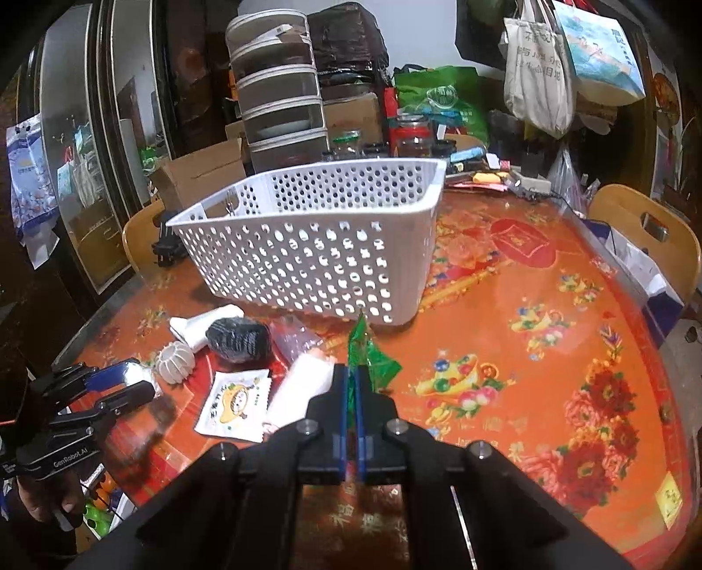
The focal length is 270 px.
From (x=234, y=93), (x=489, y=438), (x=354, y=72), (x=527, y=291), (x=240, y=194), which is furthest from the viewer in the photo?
(x=234, y=93)

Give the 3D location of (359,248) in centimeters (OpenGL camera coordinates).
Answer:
(0.6, 2.6, -19.3)

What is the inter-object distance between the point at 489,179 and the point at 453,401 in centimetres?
55.6

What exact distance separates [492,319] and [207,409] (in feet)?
0.919

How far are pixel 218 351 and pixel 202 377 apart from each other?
45mm

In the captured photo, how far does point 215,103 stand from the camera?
3.295 ft

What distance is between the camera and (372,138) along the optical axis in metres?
0.994

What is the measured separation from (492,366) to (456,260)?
0.170 meters

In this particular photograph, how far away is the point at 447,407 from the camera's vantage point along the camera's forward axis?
179 millimetres

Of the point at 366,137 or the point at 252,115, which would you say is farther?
the point at 366,137

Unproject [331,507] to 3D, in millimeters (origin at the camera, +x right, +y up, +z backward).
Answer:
(-12, -141, -129)

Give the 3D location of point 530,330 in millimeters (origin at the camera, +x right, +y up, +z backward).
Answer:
(177, -42, -222)

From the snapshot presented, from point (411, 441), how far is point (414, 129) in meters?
0.680

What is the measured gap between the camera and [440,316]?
258 millimetres

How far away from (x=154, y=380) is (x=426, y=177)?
1.222 feet

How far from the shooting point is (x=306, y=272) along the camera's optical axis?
22.6 centimetres

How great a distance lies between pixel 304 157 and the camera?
0.598m

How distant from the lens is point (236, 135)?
105.7 cm

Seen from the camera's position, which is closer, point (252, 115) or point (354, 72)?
point (252, 115)

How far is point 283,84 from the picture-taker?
1.801 ft

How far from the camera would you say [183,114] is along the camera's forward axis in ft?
2.708

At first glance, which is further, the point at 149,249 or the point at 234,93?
the point at 234,93

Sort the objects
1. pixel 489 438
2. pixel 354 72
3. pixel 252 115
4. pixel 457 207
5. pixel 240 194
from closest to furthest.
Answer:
pixel 489 438 → pixel 240 194 → pixel 457 207 → pixel 252 115 → pixel 354 72
